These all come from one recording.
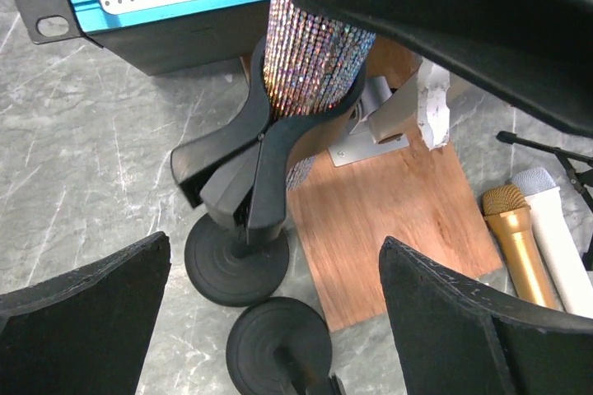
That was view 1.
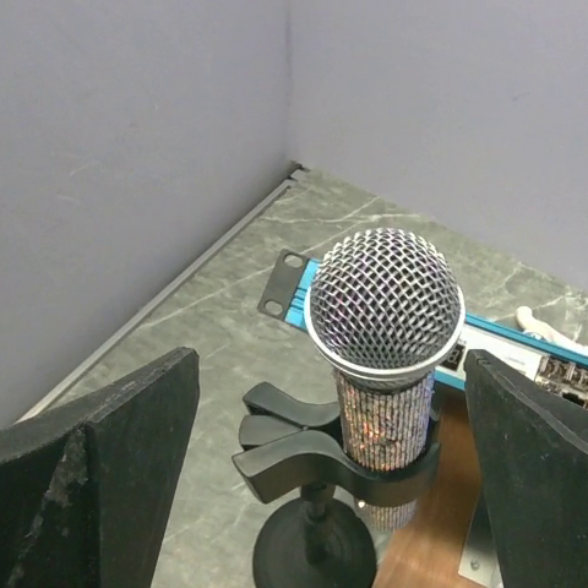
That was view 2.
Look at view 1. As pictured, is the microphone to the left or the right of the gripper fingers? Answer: right
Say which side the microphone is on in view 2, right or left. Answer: right
